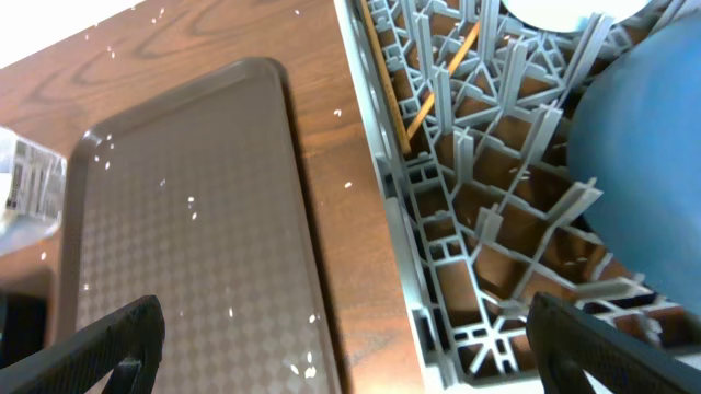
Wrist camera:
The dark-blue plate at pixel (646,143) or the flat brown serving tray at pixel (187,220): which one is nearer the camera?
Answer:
the dark-blue plate
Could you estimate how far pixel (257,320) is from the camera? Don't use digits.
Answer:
thirty-two centimetres
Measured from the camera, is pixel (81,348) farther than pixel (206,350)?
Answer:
no
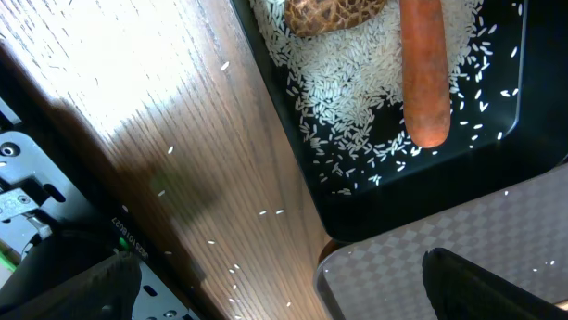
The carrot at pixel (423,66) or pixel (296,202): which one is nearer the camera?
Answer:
the carrot at pixel (423,66)
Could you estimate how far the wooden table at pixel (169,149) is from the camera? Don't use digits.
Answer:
twenty-one centimetres
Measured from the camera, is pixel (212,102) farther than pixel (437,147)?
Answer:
no
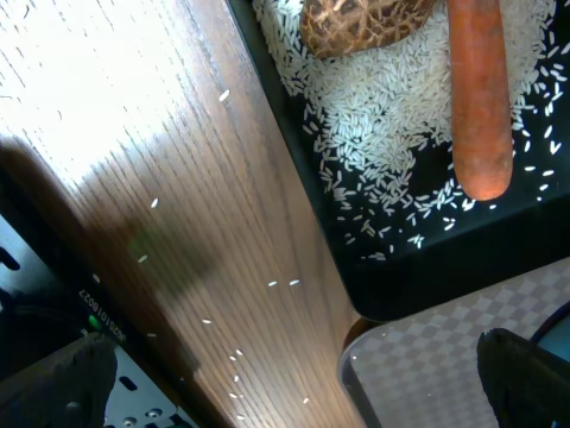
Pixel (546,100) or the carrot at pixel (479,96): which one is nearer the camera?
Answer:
the carrot at pixel (479,96)
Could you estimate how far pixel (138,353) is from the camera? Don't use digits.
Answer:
twenty-five centimetres
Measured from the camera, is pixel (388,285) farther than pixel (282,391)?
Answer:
no
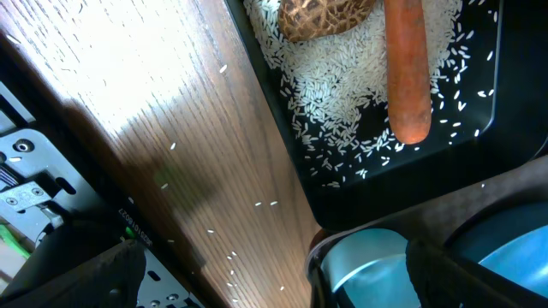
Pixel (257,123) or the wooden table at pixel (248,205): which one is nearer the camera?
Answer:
pixel (257,123)
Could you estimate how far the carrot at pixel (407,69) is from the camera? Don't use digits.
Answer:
eighteen centimetres
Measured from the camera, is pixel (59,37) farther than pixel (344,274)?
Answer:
no
